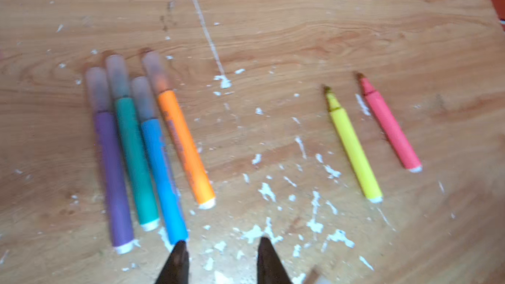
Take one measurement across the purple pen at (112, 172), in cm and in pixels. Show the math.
Actual size ≈ 13.6 cm
Edge pixels: (95, 67), (125, 252)
Size in pixels = √((125 − 95)² + (252 − 67)²) = 187 px
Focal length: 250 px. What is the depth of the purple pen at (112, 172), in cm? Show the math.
Distance from the camera = focal length × actual size ÷ size in pixels = 250 × 13.6 ÷ 187 = 18.2 cm
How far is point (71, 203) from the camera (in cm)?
18.6
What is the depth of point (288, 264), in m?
0.23
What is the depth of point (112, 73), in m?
0.21
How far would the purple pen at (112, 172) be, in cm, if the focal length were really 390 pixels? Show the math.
Distance from the camera = focal length × actual size ÷ size in pixels = 390 × 13.6 ÷ 187 = 28.4 cm
